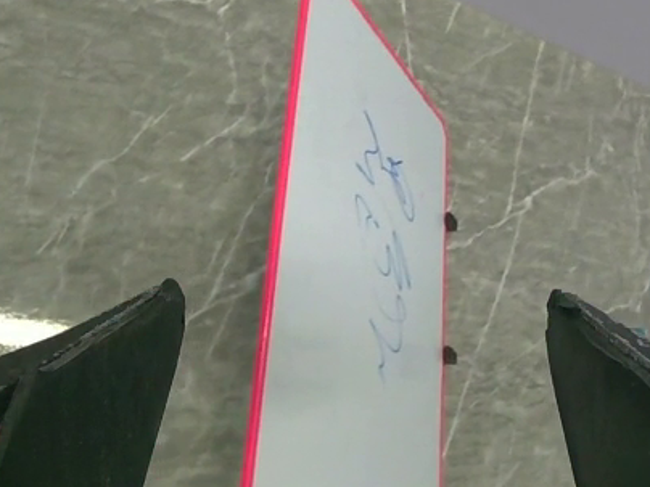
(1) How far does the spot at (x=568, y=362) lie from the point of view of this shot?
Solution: approximately 0.126 meters
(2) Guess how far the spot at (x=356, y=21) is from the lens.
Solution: approximately 0.535 meters
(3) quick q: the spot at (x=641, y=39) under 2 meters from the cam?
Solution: yes
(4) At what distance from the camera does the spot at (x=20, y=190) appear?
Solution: approximately 0.543 meters
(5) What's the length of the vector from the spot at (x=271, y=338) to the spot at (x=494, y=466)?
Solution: approximately 0.380 meters
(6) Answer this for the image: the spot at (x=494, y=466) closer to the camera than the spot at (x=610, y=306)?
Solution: yes
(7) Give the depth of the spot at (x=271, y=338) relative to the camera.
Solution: approximately 0.387 meters
